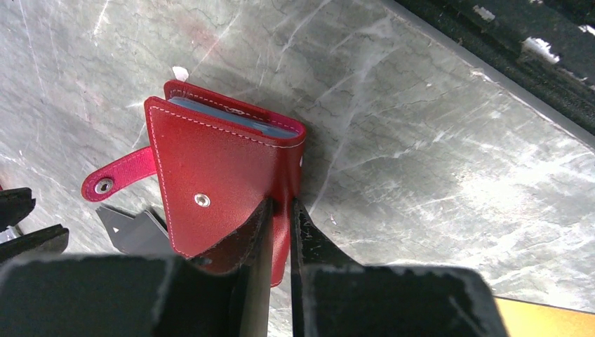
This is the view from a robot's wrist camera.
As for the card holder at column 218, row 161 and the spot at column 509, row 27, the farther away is the card holder at column 218, row 161.
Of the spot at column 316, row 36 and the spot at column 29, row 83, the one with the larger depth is the spot at column 29, row 83.
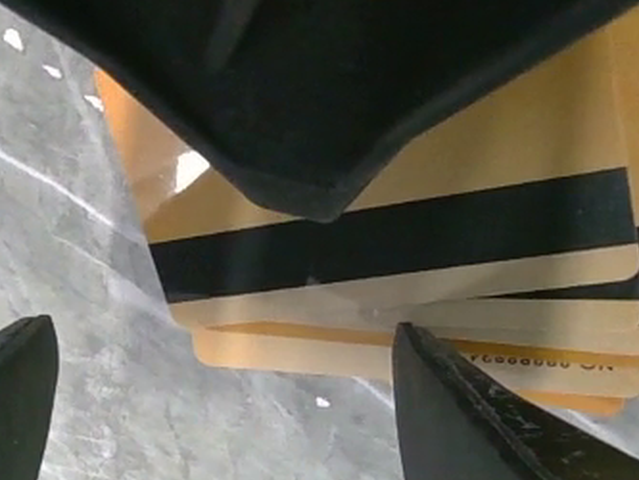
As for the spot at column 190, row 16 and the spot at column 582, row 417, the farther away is the spot at column 582, row 417.
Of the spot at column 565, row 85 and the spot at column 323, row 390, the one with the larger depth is the spot at column 323, row 390.
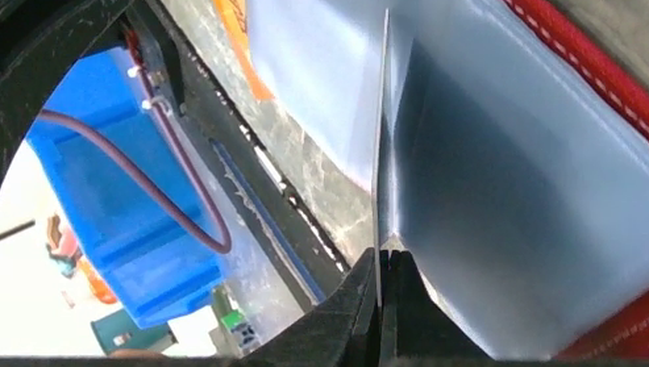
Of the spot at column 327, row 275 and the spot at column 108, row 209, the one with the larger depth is the spot at column 108, row 209.
